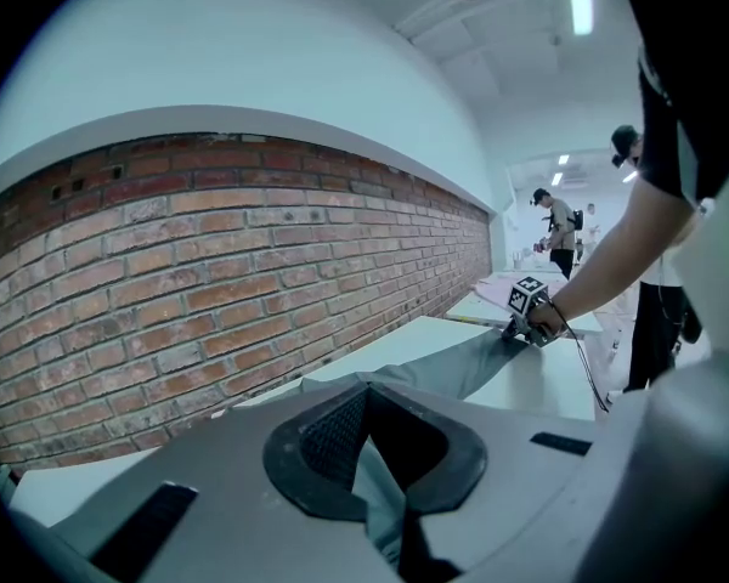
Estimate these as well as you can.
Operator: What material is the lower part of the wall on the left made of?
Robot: Exposed red brick.
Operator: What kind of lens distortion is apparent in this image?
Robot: Wide-angle, fisheye-style distortion.
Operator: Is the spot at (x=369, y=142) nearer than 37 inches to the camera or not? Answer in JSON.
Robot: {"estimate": true}
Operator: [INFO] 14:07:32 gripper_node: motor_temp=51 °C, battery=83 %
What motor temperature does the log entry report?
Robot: 51 °C.
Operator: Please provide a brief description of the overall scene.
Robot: A gripper in the foreground holds one end of a grey-green piece of fabric, while a person's hand on the right works with a device bearing black-and-white markers near the other end. The fabric lies across white tables beside a brick wall. Several other people stand in the bright room in the background.
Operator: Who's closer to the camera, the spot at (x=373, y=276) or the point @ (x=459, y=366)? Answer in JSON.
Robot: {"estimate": "point @ (x=459, y=366)"}
